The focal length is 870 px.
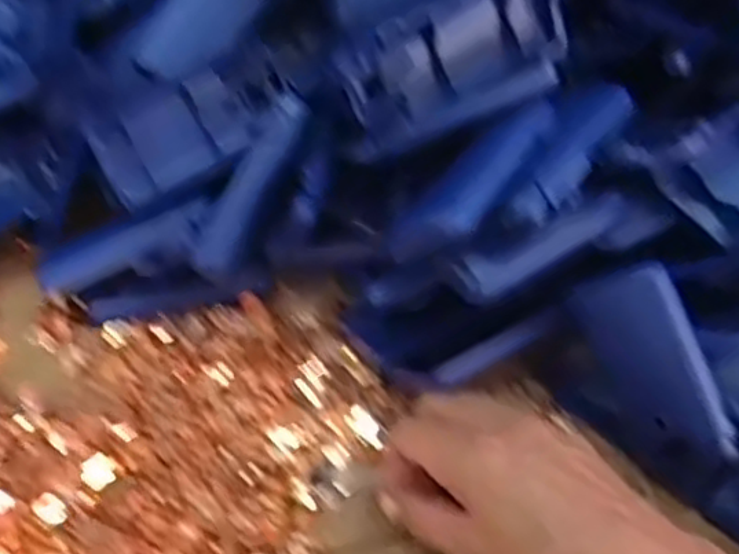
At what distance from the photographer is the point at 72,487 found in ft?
1.18

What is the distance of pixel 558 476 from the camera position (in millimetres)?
344

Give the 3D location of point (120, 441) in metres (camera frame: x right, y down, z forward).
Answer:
(-0.113, 0.075, 0.379)

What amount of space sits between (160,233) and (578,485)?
0.676 ft

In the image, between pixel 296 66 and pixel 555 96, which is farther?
pixel 296 66

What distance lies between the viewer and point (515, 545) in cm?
33.4

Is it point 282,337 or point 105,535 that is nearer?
point 105,535

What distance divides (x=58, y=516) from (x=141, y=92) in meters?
0.20

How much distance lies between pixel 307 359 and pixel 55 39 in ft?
0.64

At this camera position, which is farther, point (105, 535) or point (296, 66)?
point (296, 66)

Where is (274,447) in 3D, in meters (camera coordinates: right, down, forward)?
(-0.045, 0.080, 0.400)

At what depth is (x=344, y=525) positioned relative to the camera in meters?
0.39

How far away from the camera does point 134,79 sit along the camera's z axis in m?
0.41

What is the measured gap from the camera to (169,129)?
1.310 ft

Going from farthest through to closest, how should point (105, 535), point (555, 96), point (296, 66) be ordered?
point (296, 66) > point (555, 96) > point (105, 535)

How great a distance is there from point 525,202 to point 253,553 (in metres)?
0.19

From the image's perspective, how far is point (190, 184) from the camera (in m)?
0.40

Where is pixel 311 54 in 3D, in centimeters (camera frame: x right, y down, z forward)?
(-3.2, -11.4, 45.6)

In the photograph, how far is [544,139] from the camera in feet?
1.30

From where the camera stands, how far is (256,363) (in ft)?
1.37

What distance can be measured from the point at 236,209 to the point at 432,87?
0.10 m

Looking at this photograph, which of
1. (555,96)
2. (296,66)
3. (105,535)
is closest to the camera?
(105,535)
